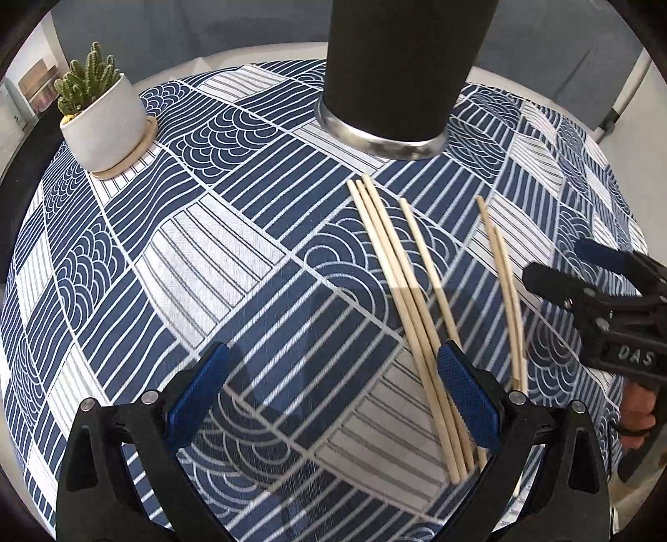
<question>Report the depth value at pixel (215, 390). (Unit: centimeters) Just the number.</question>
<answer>9.0</answer>
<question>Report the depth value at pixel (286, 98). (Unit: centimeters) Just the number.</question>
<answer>19.2</answer>
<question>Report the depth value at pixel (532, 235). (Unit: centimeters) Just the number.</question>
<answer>15.8</answer>
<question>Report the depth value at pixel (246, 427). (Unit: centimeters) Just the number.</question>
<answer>10.2</answer>
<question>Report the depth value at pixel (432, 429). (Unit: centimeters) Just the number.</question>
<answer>10.7</answer>
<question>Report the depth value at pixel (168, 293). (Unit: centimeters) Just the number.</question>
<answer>12.2</answer>
